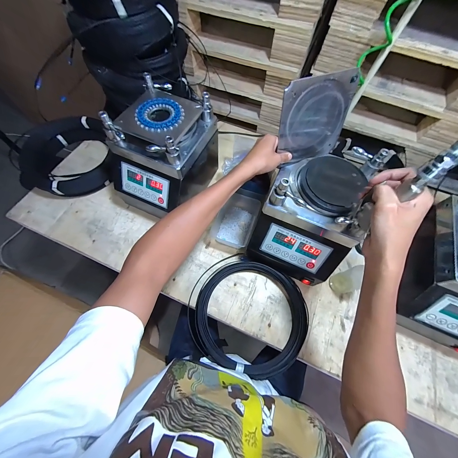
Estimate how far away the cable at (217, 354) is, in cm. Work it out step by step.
Endpoints: (191, 292), (304, 342)
True span ~ 33.8 cm
Span in pixels = sqrt((304 - 191)**2 + (342 - 292)**2) = 124 px
Focal length ~ 190 px
Depth = focal length * true span / span in pixels = 190 * 33.8 / 124 = 51.8 cm
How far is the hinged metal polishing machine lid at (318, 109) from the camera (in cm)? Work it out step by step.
Endpoints: (357, 68), (290, 162)
True span ~ 25.2 cm
Span in pixels = sqrt((357 - 290)**2 + (162 - 68)**2) = 115 px
Depth = focal length * true span / span in pixels = 190 * 25.2 / 115 = 41.6 cm
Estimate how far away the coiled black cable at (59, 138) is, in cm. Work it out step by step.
Endpoints: (18, 157), (110, 156)
True span ~ 33.0 cm
Span in pixels = sqrt((110 - 18)**2 + (157 - 156)**2) = 92 px
Depth = focal length * true span / span in pixels = 190 * 33.0 / 92 = 68.2 cm
